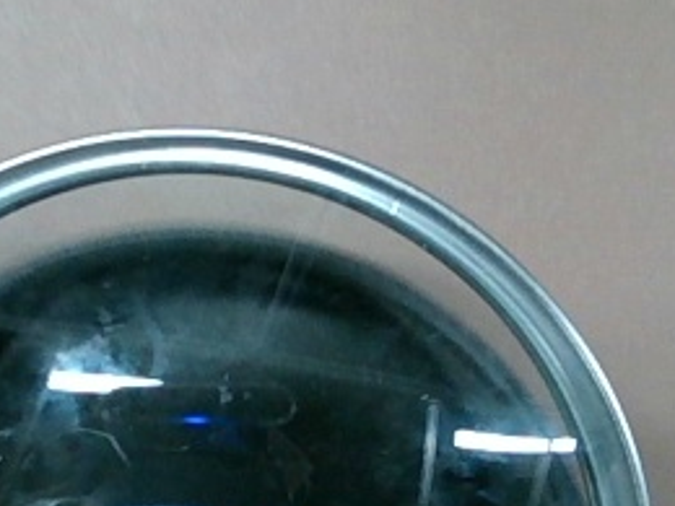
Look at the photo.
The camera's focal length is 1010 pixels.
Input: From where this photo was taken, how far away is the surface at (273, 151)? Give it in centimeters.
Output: about 18.6 centimeters
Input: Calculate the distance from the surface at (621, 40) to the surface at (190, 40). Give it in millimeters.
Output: about 120 millimeters
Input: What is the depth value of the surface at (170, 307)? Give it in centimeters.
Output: about 17.9 centimeters
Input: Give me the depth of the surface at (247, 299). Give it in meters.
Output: about 0.181 meters
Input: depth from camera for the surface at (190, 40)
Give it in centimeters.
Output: about 28.0 centimeters
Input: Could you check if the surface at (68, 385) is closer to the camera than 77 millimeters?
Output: no
